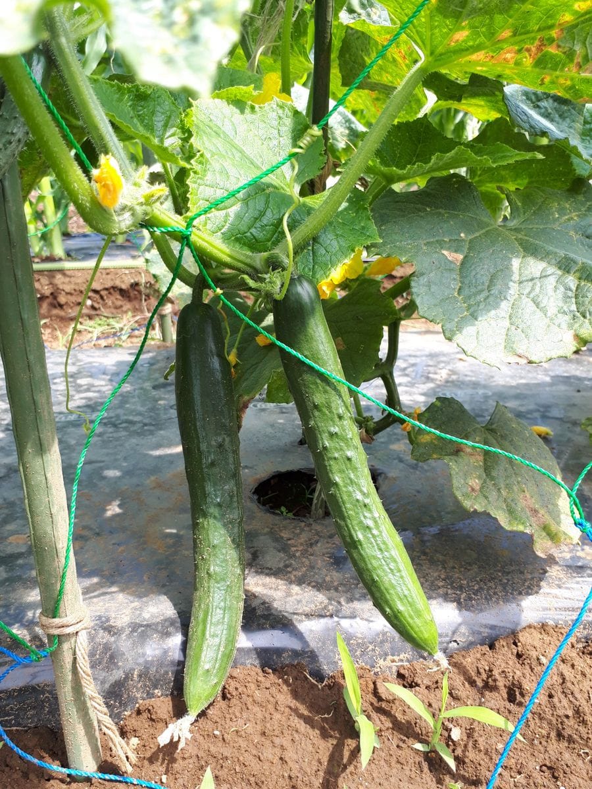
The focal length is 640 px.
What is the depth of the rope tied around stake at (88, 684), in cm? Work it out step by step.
Opposite edges: (41, 614), (131, 772)
Actual size ≈ 9.4 cm
Size in pixels = √((131 - 41)² + (772 - 614)²) = 182 px
Depth = focal length · actual size / size in pixels = 640 · 9.4 / 182 = 33.1 cm
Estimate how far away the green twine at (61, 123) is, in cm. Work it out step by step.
Opposite edges: (21, 59), (91, 173)
Actual size ≈ 5.2 cm
Size in pixels = √((91 - 21)² + (173 - 59)²) = 134 px
Depth = focal length · actual size / size in pixels = 640 · 5.2 / 134 = 24.8 cm
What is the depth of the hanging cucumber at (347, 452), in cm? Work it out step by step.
Opposite edges: (292, 278), (425, 651)
Actual size ≈ 22.1 cm
Size in pixels = √((425 - 292)² + (651 - 278)²) = 396 px
Depth = focal length · actual size / size in pixels = 640 · 22.1 / 396 = 35.7 cm
